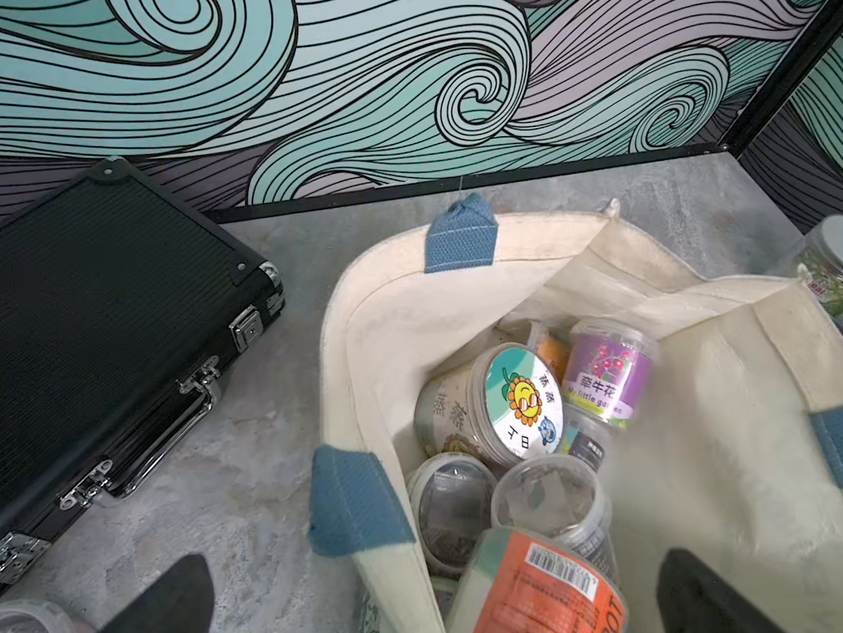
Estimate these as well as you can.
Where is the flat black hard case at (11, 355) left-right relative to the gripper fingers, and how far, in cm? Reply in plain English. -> The arm's lateral step to align the jaws with the flat black hard case at (11, 355) is 29.3 cm to the left.
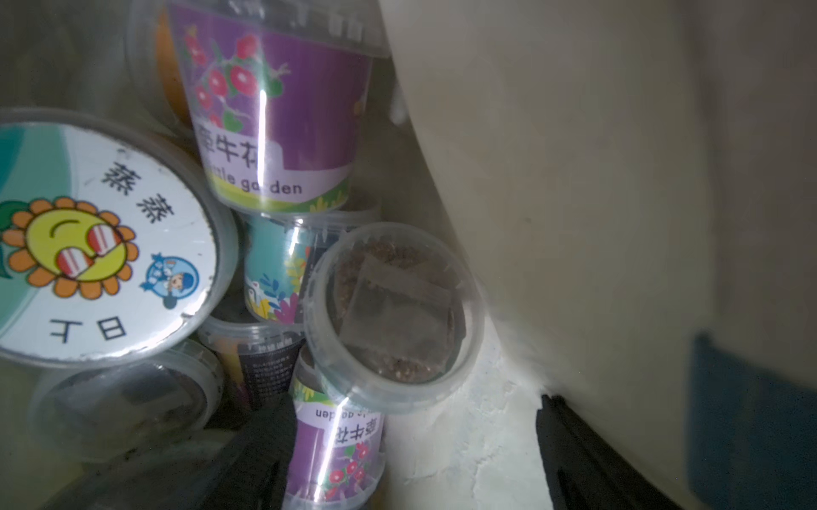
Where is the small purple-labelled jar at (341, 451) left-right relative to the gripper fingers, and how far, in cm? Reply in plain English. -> The arm's lateral step to align the jaws with the small purple-labelled jar at (341, 451) is 3.4 cm to the left.
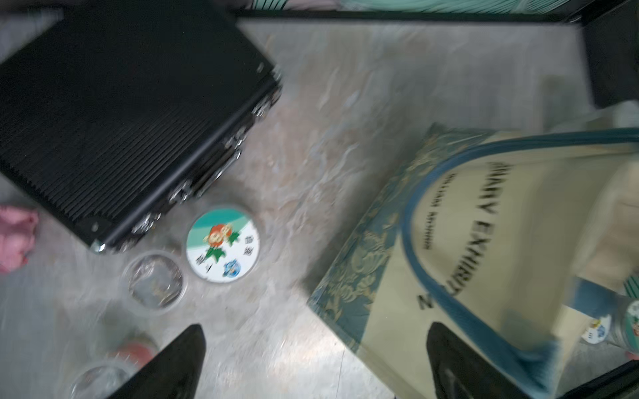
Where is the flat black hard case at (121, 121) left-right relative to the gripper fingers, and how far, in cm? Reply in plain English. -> The arm's lateral step to align the jaws with the flat black hard case at (121, 121) is 21.6 cm to the left.
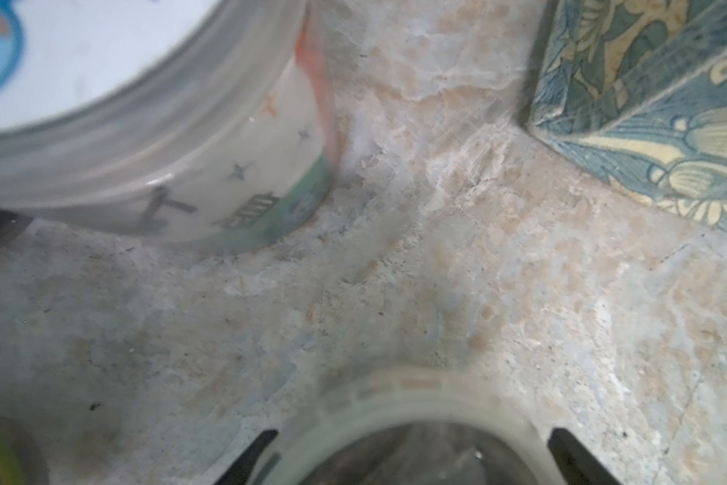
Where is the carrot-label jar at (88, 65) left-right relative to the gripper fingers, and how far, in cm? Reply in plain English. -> The arm's lateral step to align the jaws with the carrot-label jar at (88, 65) is 4.1 cm to the left.
